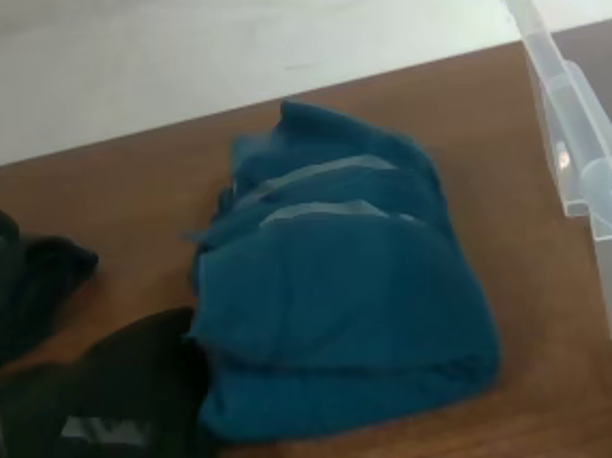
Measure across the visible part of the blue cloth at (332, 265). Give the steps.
Physical size ~ 11.5 cm
Opposite edges: (196, 281), (460, 252)
Apparent size = sqrt((460 - 196)**2 + (281 - 252)**2) = 266 px
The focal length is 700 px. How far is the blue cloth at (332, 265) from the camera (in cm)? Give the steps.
Depth = focal length * physical size / apparent size = 700 * 11.5 / 266 = 30.3 cm
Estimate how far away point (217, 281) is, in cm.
27.3
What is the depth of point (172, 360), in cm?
31.4
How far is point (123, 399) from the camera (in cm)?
28.2
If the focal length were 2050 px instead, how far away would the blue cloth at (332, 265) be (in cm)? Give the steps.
Depth = focal length * physical size / apparent size = 2050 * 11.5 / 266 = 88.6 cm
